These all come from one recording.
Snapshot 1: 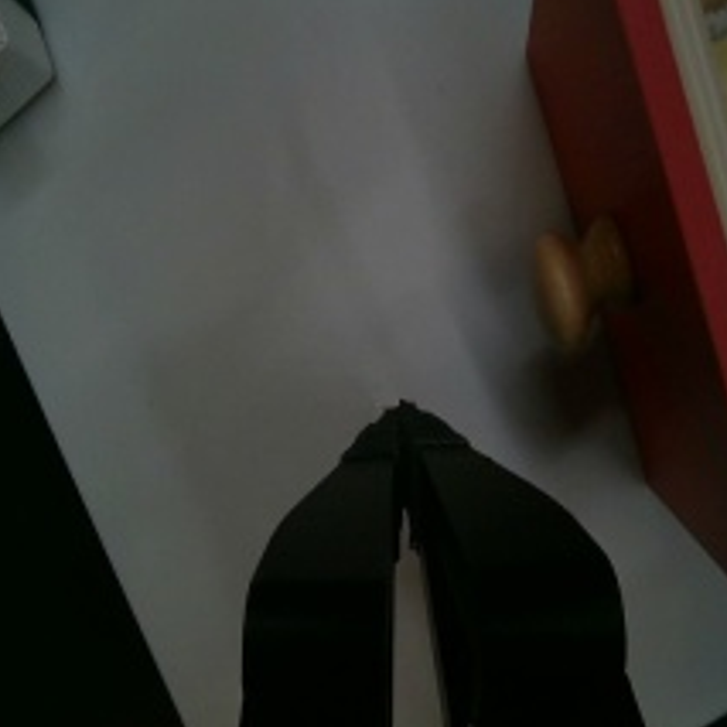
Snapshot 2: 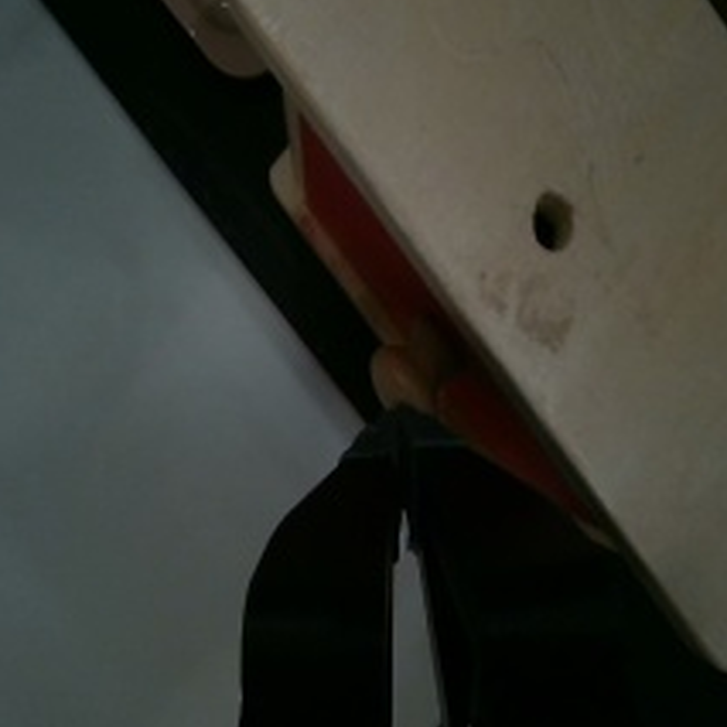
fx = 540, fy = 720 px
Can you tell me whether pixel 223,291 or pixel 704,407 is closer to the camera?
pixel 704,407
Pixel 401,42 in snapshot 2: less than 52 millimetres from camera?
no
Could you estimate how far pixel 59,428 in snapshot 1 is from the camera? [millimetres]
203 millimetres
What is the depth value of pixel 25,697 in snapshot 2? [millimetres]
169 millimetres
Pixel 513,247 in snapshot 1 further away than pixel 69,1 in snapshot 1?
no
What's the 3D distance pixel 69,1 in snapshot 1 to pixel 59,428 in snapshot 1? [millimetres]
119 millimetres
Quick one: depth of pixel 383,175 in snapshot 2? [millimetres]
81 millimetres
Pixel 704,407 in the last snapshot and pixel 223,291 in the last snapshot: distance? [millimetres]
141 millimetres
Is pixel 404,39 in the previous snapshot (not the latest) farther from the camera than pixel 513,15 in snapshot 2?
yes
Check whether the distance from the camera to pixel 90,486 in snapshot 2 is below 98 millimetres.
no
